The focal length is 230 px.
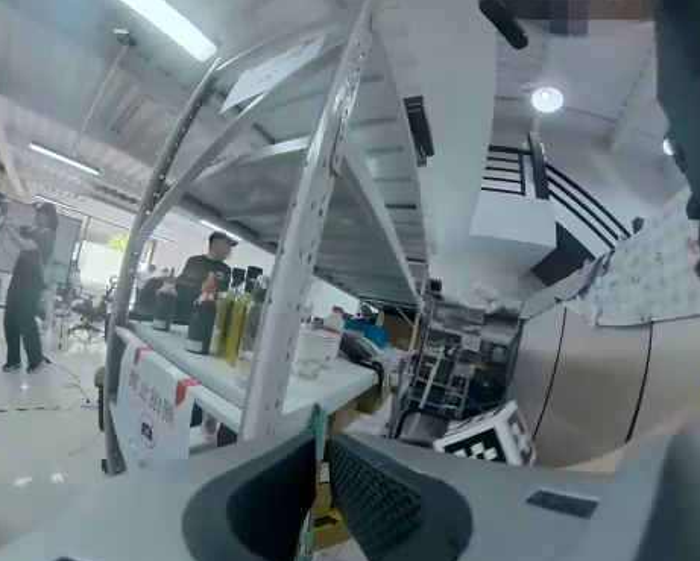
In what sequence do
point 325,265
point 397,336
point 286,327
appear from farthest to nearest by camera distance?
point 397,336
point 325,265
point 286,327

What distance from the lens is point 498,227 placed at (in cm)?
254.9

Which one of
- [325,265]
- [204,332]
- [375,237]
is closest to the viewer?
[204,332]

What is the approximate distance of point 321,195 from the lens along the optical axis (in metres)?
0.277

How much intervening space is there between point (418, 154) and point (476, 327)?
2892 mm

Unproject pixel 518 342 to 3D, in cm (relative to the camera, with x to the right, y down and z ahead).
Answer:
(179.4, 60.1, 210.8)

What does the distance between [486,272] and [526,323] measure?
1525 millimetres

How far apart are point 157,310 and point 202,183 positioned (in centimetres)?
36.2

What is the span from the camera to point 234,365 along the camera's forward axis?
1.281 feet

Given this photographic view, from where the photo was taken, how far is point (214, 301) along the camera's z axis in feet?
1.455

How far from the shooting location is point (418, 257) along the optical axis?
2.019m

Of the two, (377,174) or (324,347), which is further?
(377,174)

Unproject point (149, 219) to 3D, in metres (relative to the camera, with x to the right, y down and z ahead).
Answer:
(-0.494, -0.171, 0.451)

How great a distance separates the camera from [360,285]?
160.3 cm

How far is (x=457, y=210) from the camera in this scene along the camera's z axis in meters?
2.290

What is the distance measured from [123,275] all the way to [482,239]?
3206 mm

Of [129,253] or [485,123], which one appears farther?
[485,123]

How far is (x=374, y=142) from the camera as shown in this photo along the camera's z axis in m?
0.843

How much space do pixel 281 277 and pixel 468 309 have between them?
3.653 meters

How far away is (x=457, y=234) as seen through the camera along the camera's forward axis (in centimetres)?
279.6

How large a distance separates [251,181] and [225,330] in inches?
13.85

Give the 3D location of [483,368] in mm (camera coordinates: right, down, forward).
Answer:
(2002, 1240, 3017)

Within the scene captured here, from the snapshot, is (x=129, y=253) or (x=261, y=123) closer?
(x=129, y=253)
